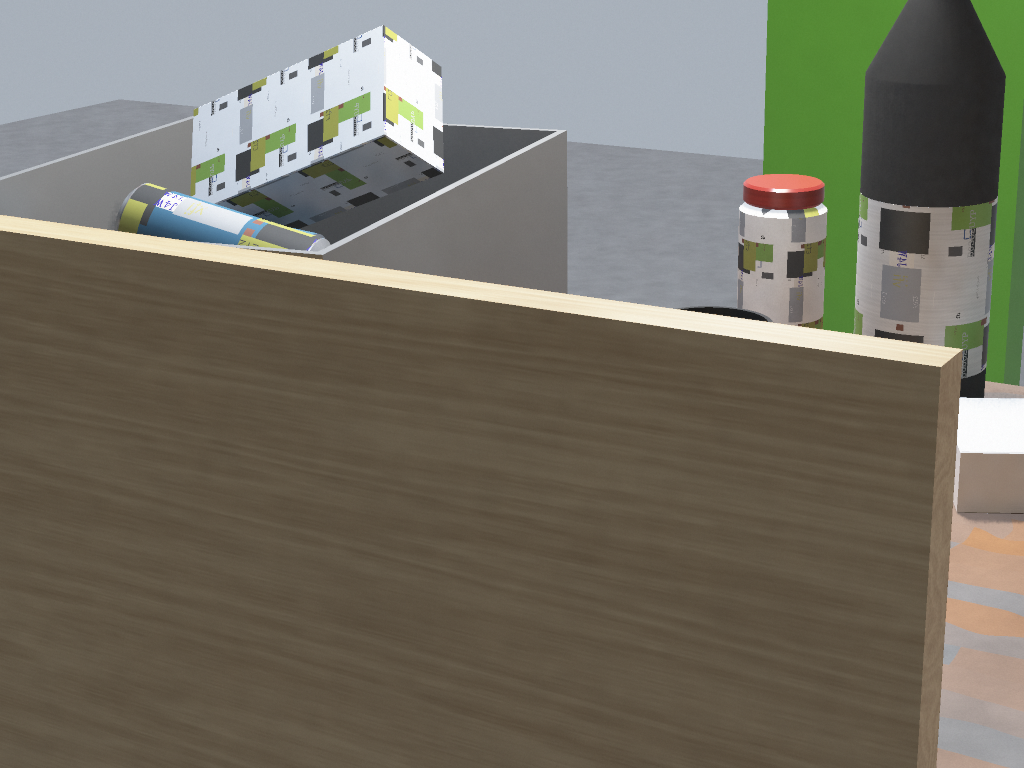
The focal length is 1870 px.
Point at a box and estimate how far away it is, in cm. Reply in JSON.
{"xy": [323, 133], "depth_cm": 123.8}
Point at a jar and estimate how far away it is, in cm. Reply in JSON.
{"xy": [783, 249], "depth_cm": 131.8}
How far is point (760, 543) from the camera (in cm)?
58.0
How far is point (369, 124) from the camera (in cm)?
121.4
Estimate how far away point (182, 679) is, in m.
0.730
